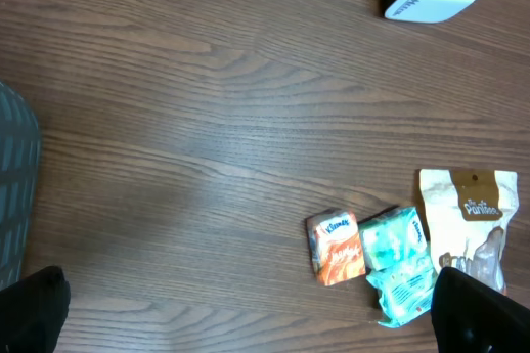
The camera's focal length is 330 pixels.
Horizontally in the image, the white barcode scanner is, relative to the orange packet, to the right.
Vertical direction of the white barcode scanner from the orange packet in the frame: up
